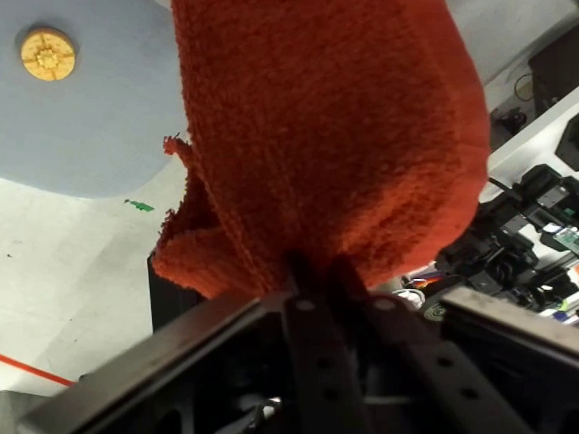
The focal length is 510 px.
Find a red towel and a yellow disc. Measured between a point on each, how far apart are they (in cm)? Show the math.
Red towel: at (334, 156), depth ≈ 16.6 cm
Yellow disc: at (48, 51), depth ≈ 71.7 cm
Offset across the image ≈ 36.5 cm
Depth offset = 71.7 − 16.6 = 55.1 cm
Straight-line distance = √(offset across the image² + depth offset²) = √(36.5² + 55.1²) = 66.1 cm
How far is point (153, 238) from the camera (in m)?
1.69
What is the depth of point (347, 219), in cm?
16.1
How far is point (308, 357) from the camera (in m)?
0.10
